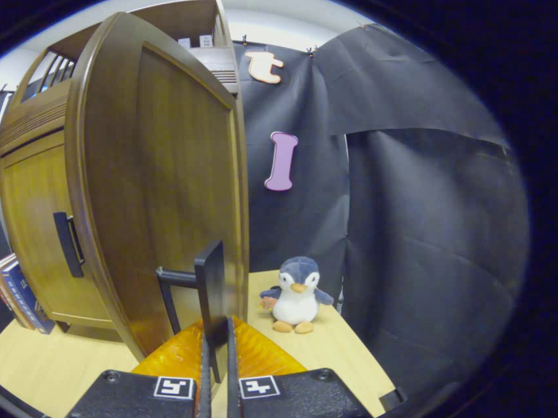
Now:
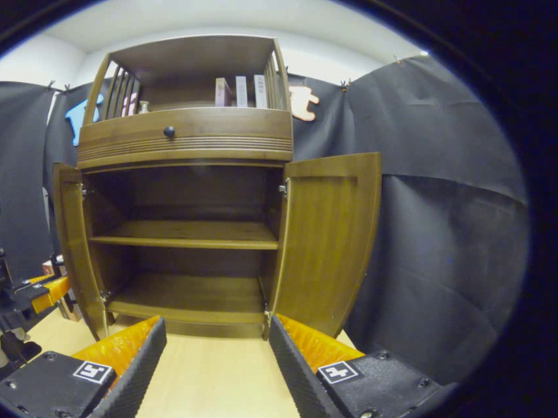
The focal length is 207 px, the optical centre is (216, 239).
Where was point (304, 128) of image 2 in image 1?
[269, 91]
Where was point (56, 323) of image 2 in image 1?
[16, 333]
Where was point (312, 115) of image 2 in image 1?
[277, 78]
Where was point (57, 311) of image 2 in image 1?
[16, 320]
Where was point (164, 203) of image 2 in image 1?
hidden
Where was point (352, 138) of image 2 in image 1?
[325, 99]
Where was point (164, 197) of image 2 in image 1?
hidden
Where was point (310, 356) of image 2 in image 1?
on the gripper
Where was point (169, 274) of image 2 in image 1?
hidden
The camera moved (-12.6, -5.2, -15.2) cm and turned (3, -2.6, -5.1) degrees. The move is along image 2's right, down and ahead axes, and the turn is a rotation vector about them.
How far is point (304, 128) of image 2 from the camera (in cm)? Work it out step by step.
In image 1: (269, 91)
Lens distortion: too large to triangulate
Depth: about 86.4 cm
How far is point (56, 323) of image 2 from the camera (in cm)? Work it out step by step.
In image 1: (16, 333)
Lens distortion: too large to triangulate
Depth: about 59.2 cm
